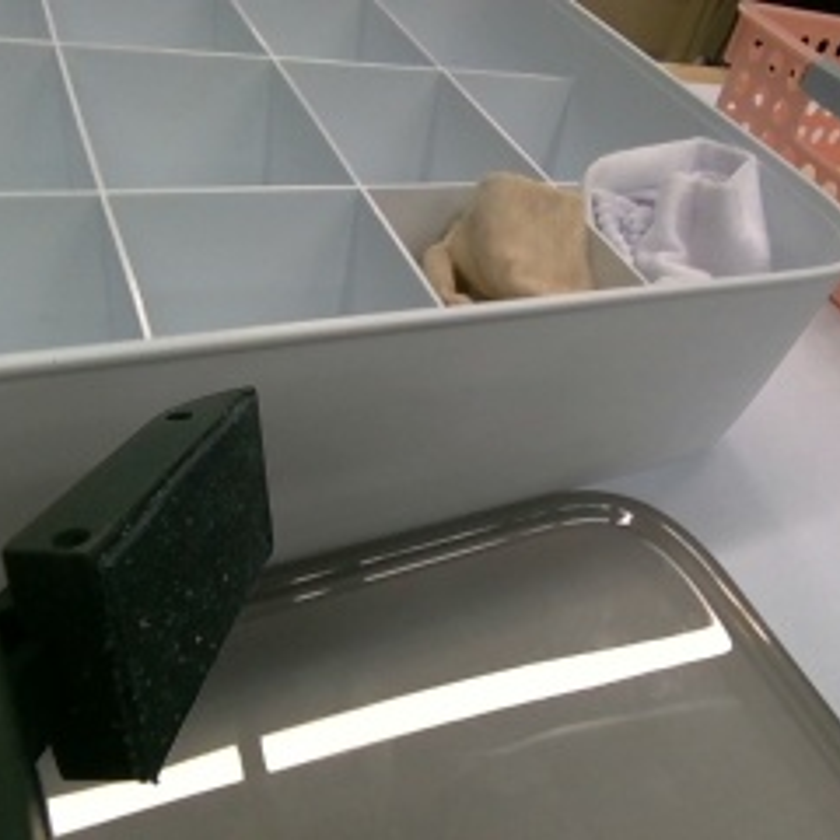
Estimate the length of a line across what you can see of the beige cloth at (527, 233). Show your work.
True size ≈ 4.1 cm
Edge pixels: (439, 243), (582, 227)
Size in pixels = √((582 - 439)² + (243 - 227)²) = 144 px
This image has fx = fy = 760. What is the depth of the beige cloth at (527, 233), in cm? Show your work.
Depth = focal length · true size / size in pixels = 760 · 4.1 / 144 = 21.6 cm
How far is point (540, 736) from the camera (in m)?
0.162
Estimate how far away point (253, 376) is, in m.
0.123
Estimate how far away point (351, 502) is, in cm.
16.7
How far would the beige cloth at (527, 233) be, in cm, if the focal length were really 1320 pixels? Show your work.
Depth = focal length · true size / size in pixels = 1320 · 4.1 / 144 = 37.6 cm
